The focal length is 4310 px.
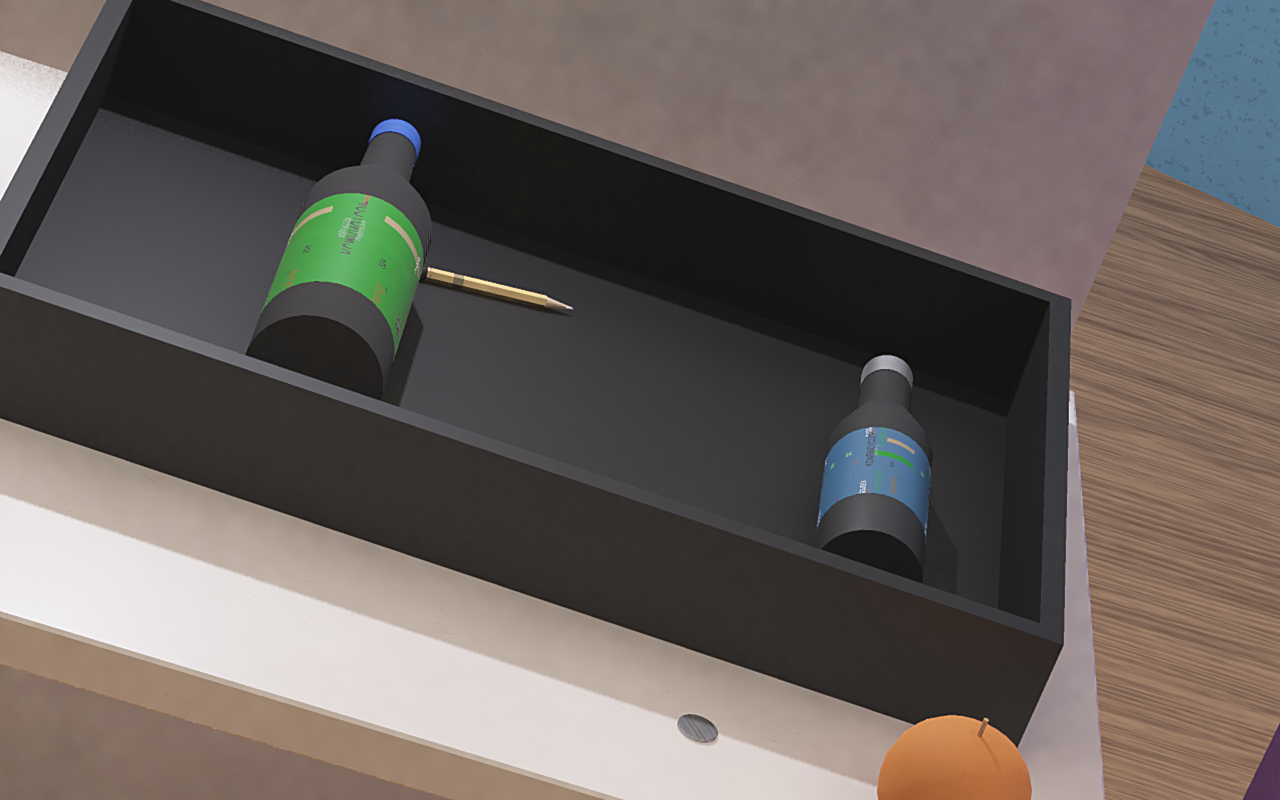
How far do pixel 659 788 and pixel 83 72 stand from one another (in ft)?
1.879

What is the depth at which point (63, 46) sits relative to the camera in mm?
2716

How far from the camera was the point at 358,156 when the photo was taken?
8.463ft

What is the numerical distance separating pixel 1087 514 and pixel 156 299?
1.635m

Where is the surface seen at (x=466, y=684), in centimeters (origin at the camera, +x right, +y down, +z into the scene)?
(-8.7, 14.3, 217.0)

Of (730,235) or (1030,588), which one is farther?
(730,235)

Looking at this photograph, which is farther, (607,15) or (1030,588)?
(607,15)

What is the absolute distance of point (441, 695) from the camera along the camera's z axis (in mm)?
2155

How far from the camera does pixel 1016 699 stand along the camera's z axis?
7.416 ft

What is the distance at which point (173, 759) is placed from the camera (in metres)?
2.975

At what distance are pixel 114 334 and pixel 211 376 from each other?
2.12 inches

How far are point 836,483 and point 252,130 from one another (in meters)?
0.450

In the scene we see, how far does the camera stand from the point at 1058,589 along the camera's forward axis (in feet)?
7.511

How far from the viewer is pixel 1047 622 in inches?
88.82

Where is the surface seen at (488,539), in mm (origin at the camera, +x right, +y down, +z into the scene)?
(-79, 73, 2246)

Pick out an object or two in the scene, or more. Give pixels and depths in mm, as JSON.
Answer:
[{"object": "coin", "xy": [697, 728], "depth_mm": 2200}]

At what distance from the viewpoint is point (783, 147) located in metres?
2.724

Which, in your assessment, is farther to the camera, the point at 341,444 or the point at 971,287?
the point at 971,287
